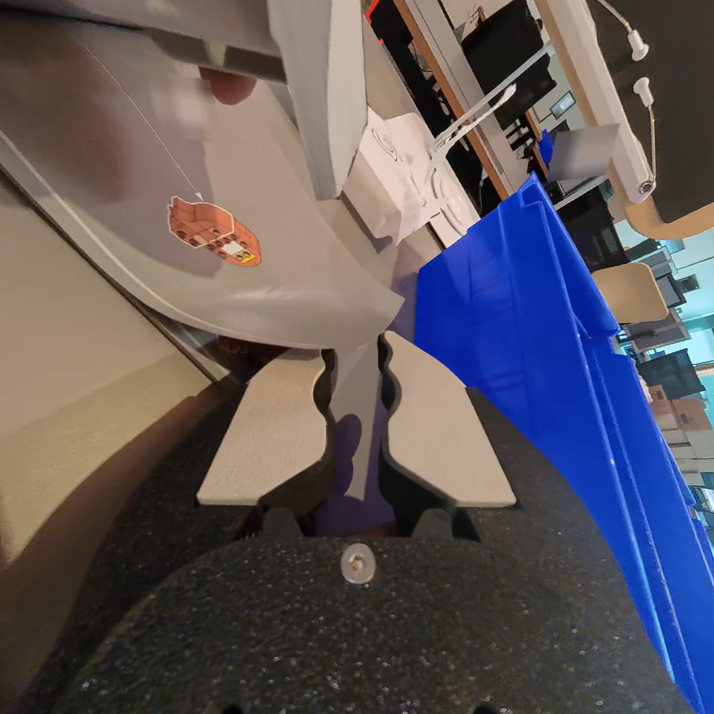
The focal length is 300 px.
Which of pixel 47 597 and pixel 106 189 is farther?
pixel 106 189

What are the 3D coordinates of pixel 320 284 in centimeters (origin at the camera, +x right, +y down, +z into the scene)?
(-2.1, -4.3, 17.7)

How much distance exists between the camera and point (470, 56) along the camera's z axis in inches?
73.06

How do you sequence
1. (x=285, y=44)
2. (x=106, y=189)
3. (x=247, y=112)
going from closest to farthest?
(x=285, y=44), (x=106, y=189), (x=247, y=112)

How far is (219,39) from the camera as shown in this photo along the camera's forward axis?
6.1cm

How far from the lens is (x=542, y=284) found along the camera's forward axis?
6.03 inches

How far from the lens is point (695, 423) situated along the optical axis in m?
1.974

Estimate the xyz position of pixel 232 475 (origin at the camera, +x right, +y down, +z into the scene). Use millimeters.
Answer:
(-28, 27, 67)

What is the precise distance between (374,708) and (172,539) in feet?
0.138

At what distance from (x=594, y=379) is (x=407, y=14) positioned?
4.967 ft

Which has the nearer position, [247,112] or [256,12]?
[256,12]

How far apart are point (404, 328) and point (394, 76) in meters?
0.366

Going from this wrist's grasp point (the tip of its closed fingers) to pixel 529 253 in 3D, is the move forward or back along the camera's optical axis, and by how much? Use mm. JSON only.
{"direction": "forward", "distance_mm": 24}

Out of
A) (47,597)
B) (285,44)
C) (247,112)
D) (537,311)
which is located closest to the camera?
(285,44)

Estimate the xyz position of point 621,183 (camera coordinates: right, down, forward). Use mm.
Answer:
(275, -180, 311)

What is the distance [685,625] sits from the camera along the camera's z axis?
198mm

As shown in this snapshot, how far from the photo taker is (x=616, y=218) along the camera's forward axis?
9.336 ft

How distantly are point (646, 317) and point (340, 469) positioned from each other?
1.996m

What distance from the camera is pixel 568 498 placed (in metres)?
0.064

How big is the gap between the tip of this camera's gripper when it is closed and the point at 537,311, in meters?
0.091

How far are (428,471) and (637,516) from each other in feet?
0.910

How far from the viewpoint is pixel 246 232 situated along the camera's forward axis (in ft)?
0.495

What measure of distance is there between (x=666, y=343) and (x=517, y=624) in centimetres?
308.3

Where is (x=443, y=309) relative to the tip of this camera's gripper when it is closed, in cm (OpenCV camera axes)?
(6.2, -2.4, 6.9)

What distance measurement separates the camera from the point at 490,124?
1.552 meters

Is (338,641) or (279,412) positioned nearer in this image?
(338,641)

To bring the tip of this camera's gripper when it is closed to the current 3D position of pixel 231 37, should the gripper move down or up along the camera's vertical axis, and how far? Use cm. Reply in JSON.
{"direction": "up", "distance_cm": 5.4}
